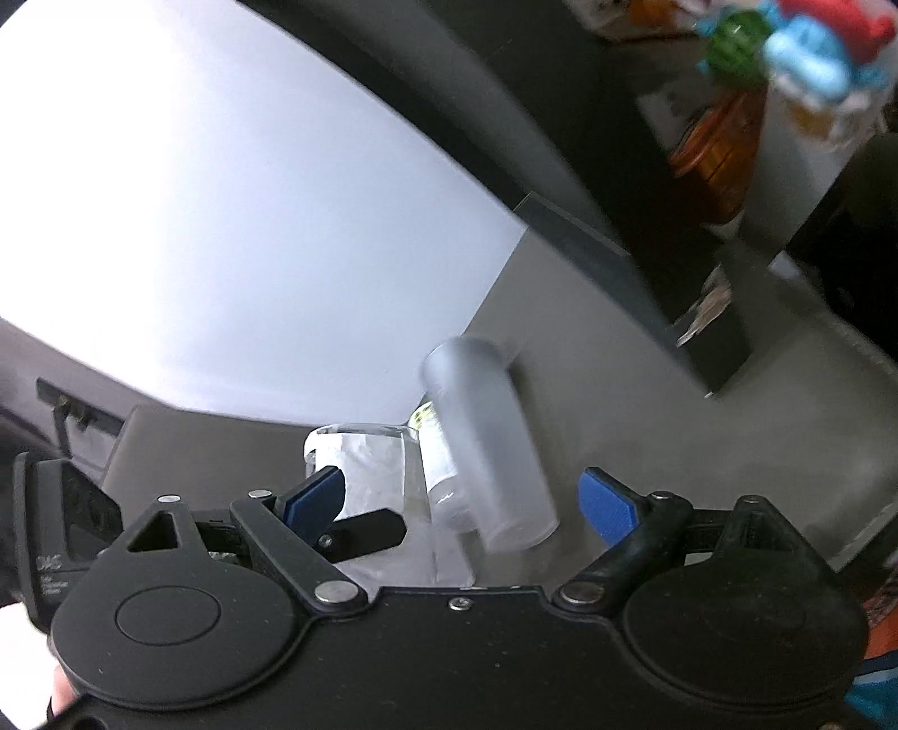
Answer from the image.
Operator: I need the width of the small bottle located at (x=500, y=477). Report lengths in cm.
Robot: 6.6 cm
